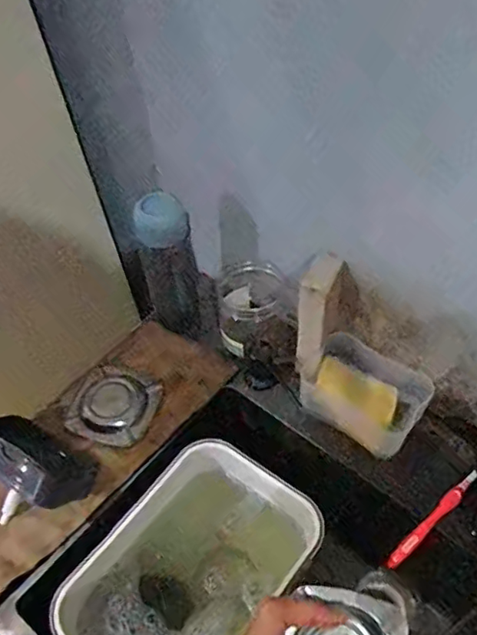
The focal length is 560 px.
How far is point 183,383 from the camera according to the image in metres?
0.73

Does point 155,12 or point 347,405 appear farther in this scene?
point 347,405

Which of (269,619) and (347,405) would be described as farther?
(347,405)

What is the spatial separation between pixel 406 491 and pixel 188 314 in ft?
1.23

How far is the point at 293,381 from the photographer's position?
0.75m

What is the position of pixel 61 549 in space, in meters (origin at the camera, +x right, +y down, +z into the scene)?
(-0.198, 0.260, 0.612)

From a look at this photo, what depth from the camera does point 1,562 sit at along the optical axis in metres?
0.60

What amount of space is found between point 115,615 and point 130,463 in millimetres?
171

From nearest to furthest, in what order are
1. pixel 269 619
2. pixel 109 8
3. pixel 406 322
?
pixel 269 619 < pixel 109 8 < pixel 406 322

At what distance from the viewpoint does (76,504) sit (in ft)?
2.06

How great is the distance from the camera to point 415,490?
2.305 ft

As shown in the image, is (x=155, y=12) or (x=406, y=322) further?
(x=406, y=322)

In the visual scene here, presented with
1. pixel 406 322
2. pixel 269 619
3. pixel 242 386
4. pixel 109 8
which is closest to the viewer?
pixel 269 619

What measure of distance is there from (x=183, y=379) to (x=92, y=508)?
0.20m

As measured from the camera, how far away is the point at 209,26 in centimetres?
53.5

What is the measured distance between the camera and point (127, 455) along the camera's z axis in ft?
2.23

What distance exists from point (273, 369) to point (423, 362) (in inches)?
7.57

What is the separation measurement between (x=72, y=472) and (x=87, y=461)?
0.02 meters

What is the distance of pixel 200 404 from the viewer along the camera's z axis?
71.7cm

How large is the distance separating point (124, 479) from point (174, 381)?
5.64 inches

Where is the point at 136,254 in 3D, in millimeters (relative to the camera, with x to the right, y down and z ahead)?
(-128, -77, 713)

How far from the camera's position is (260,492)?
705 millimetres

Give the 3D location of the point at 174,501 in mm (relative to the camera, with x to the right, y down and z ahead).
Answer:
(-84, 244, 726)
